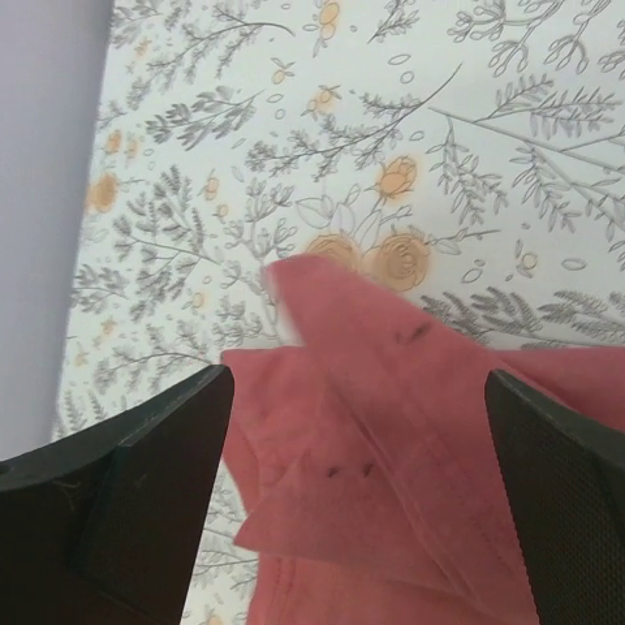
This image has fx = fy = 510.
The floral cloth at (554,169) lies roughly 5 in from the fingertips.
